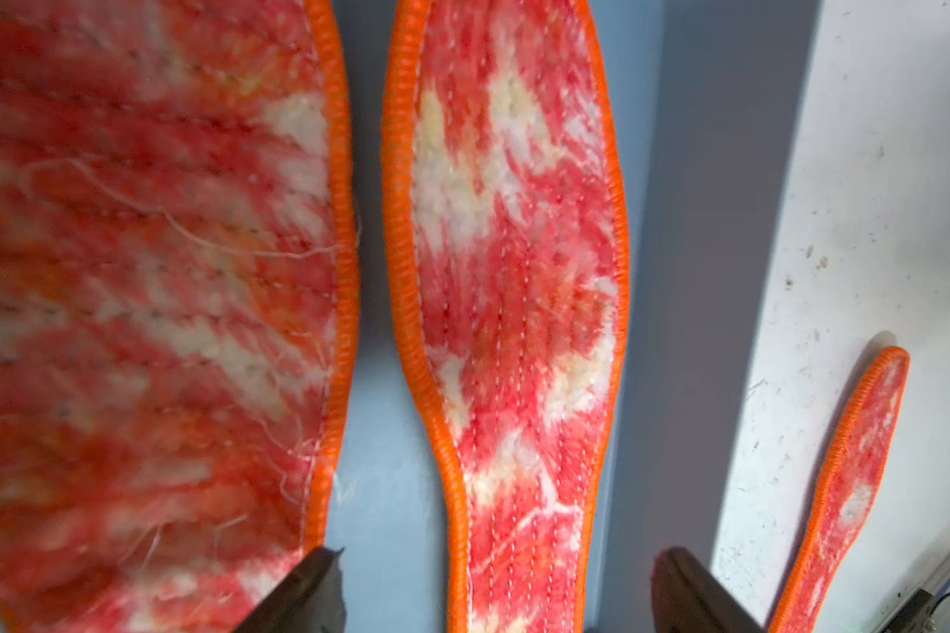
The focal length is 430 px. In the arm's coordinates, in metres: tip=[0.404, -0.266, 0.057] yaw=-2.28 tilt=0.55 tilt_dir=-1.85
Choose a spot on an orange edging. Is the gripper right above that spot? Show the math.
Orange edging: at (399, 64)
Going straight down, the gripper lands at: (455, 501)
Error right in the image ≈ -0.011 m
Error up in the image ≈ 0.099 m
Image right, in the arm's axes = (cos(yaw), sin(yaw)) = (cos(-2.28), sin(-2.28)) = (-0.651, -0.759)
Image up, in the arm's axes = (-sin(yaw), cos(yaw)) = (0.759, -0.651)
Move = error right * image right + error up * image up = -0.011 * (-0.651, -0.759) + 0.099 * (0.759, -0.651) = (0.082, -0.056) m
Goal = tip + move = (0.404, -0.266) + (0.082, -0.056) = (0.486, -0.322) m
Length of the move = sqrt(0.082^2 + (-0.056)^2) = 0.099 m
Lined up (within 0.02 m)? 0.099 >= 0.02, so no
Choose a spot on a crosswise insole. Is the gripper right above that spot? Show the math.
Crosswise insole: at (848, 482)
Going straight down, the gripper lands at: (455, 501)
Error right in the image ≈ 0.258 m
Error up in the image ≈ -0.079 m, after correcting for the viewing angle (in raw pixels, the point is above the landing spot)
Image right, in the arm's axes = (cos(yaw), sin(yaw)) = (cos(-2.28), sin(-2.28)) = (-0.651, -0.759)
Image up, in the arm's axes = (-sin(yaw), cos(yaw)) = (0.759, -0.651)
Move = error right * image right + error up * image up = 0.258 * (-0.651, -0.759) + (-0.079) * (0.759, -0.651) = (-0.228, -0.144) m
Goal = tip + move = (0.404, -0.266) + (-0.228, -0.144) = (0.176, -0.410) m
Length of the move = sqrt((-0.228)^2 + (-0.144)^2) = 0.270 m
Lined up (within 0.02 m)? 0.270 >= 0.02, so no
